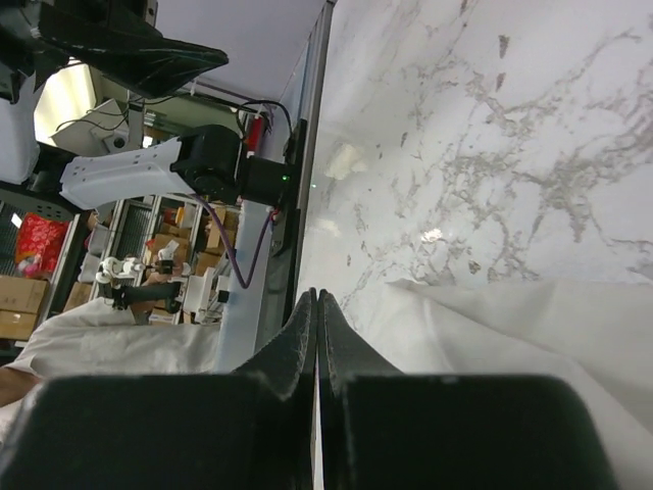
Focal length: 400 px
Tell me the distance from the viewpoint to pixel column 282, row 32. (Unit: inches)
27.6 inches

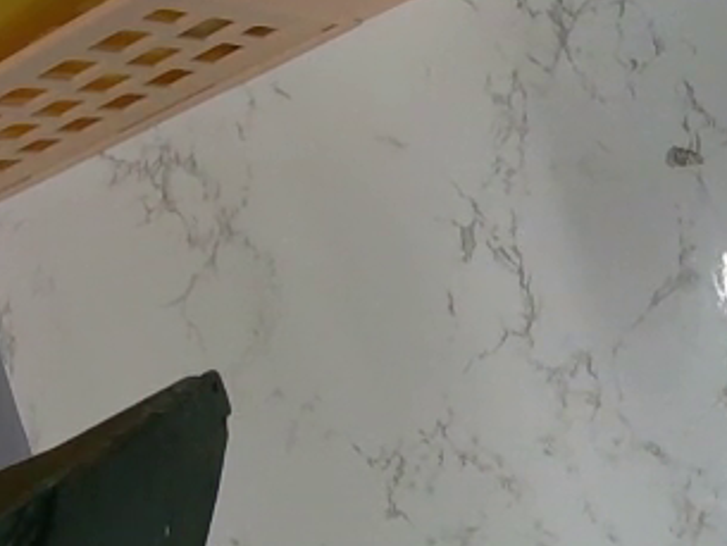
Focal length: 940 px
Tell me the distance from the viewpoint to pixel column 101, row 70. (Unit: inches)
11.2 inches

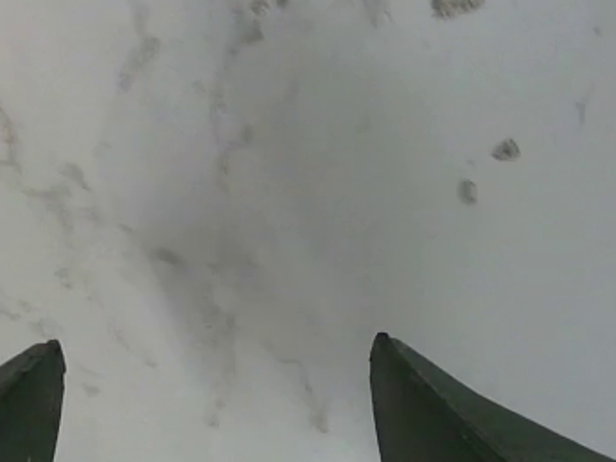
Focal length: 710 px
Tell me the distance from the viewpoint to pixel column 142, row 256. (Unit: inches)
7.5 inches

